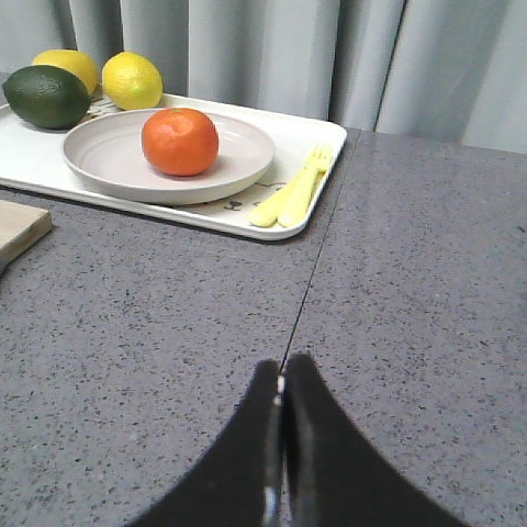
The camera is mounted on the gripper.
**In the picture, is moving to the plate at 102,150 from the centre a move towards or away from the left edge?**
Towards.

**Which side edge, left or right, could the orange at 180,136 reach only after the longer sideways trip?**
Right.

**Suppose a robot drags the orange at 180,136 a little to the right. Relative to the image, is that toward the centre or away from the centre?**
Toward the centre.

